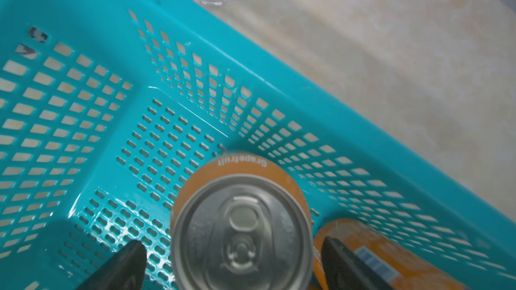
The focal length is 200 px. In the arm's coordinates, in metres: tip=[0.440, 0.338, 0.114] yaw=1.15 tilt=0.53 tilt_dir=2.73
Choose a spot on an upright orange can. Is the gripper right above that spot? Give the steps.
Upright orange can: pixel (241, 226)
Where the gripper would land: (235, 241)
Gap right in the image ≈ 0.003 m
Gap up in the image ≈ 0.013 m
Image right, in the arm's axes = (cos(yaw), sin(yaw)) = (cos(1.15), sin(1.15)) = (0.408, 0.913)
Image up, in the arm's axes = (-sin(yaw), cos(yaw)) = (-0.913, 0.408)
Move = gap right * image right + gap up * image up = 0.003 * (0.408, 0.913) + 0.013 * (-0.913, 0.408) = (-0.011, 0.008) m
New position = tip + move = (0.440, 0.338) + (-0.011, 0.008) = (0.429, 0.346) m
Length of the move = sqrt((-0.011)^2 + 0.008^2) = 0.014 m
Lined up (within 0.02 m)? 0.014 < 0.02, so yes
